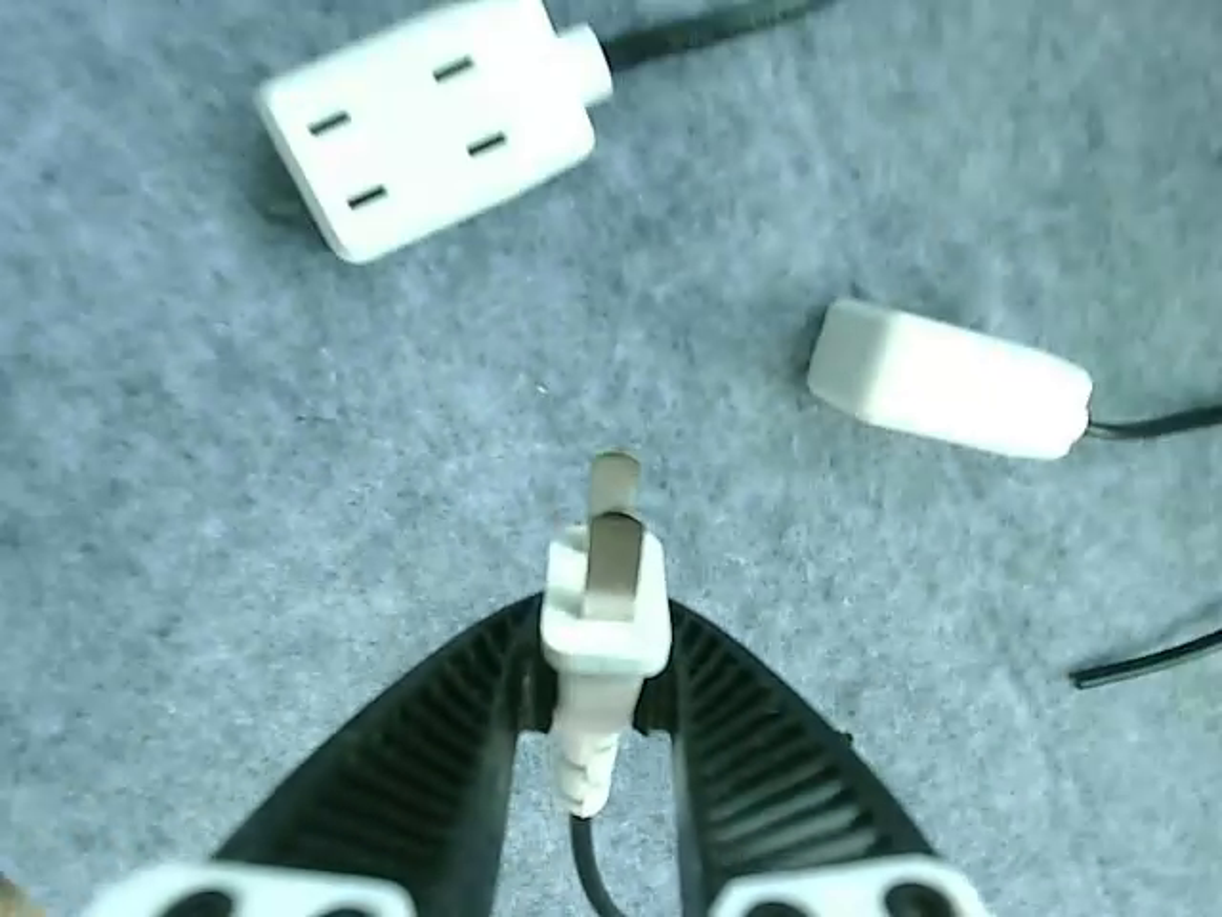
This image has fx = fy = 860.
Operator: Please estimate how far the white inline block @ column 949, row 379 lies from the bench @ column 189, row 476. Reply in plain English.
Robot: The 3D distance between the white inline block @ column 949, row 379 and the bench @ column 189, row 476 comes to 13.9 cm.
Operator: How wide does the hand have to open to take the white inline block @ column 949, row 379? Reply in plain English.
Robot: Measured across, the white inline block @ column 949, row 379 comes to 2.1 cm.
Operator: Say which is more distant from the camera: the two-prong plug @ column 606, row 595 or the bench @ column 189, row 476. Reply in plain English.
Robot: Ranking the two-prong plug @ column 606, row 595 and the bench @ column 189, row 476 by depth, the farther comes out as the bench.
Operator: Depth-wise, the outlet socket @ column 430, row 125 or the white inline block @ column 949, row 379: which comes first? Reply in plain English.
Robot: Between the white inline block @ column 949, row 379 and the outlet socket @ column 430, row 125, the nearer to the camera turns out to be the outlet socket.
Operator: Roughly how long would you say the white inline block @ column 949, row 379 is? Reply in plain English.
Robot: The true length of the white inline block @ column 949, row 379, not its pixel size, is 5.4 cm.
